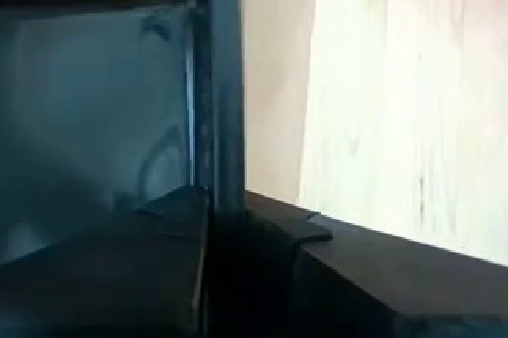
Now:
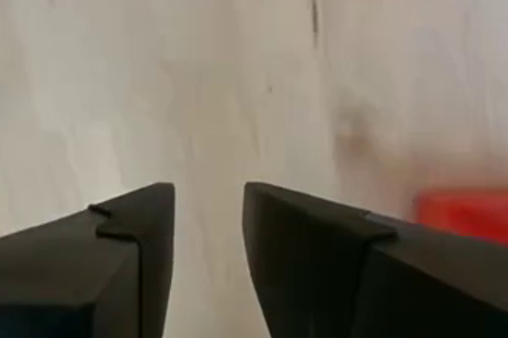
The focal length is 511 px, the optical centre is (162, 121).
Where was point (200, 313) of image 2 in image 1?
out of view
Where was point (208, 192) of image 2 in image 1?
out of view
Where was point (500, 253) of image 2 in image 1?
on the gripper
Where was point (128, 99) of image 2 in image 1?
out of view
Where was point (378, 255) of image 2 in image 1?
on the gripper
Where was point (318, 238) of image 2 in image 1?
on the gripper
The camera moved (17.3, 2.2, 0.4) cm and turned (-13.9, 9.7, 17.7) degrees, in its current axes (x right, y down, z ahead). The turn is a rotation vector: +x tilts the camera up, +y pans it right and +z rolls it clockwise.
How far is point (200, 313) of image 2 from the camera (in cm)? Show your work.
Match in image 1: out of view, so can't triangulate
Estimated depth ≈ 34.6 cm
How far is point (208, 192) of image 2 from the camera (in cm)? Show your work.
Match in image 1: out of view, so can't triangulate
Estimated depth ≈ 34.2 cm
